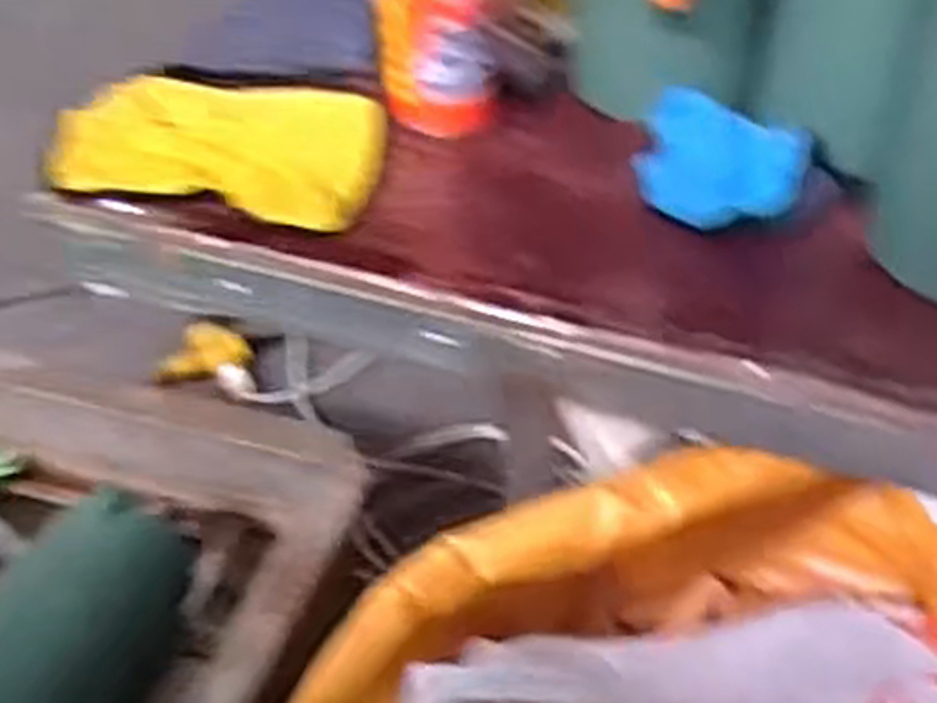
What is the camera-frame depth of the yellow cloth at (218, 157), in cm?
83.5
